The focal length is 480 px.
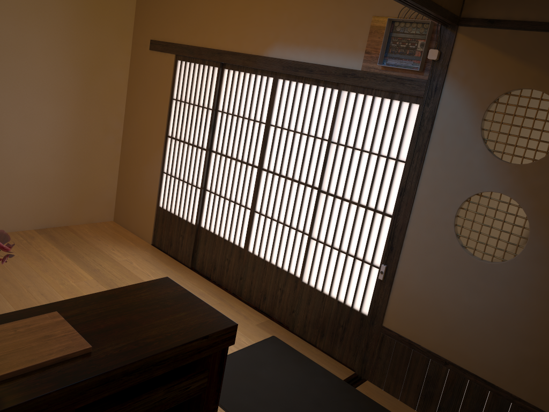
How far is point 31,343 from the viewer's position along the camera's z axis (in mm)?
1535

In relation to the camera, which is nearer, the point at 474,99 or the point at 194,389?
the point at 194,389

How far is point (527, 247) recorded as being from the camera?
2.66 m

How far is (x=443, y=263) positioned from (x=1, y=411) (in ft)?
8.15

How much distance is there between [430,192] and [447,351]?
1.01 metres

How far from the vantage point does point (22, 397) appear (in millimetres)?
1326

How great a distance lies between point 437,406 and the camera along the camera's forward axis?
3.06 meters

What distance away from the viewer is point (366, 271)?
16.7ft

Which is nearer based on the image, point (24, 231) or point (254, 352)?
point (254, 352)

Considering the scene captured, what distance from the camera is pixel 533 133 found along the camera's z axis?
5.09 meters

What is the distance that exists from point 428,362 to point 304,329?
103cm

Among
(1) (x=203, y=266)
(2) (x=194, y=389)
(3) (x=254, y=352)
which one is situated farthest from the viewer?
(1) (x=203, y=266)

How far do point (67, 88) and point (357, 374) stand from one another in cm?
383

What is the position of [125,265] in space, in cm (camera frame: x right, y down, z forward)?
(-142, 69, 451)

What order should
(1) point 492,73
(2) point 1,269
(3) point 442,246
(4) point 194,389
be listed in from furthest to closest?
(2) point 1,269
(3) point 442,246
(1) point 492,73
(4) point 194,389

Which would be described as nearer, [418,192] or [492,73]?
[492,73]

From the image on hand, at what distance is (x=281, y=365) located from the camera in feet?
11.1

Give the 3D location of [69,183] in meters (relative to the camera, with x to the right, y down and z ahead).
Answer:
(-2.20, -0.09, 5.09)

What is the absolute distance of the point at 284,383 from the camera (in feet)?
10.4

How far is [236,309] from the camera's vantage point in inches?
160

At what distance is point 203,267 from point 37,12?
9.29ft

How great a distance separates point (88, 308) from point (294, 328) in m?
2.30

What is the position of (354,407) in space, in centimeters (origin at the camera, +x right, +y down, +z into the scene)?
(52, 139, 307)
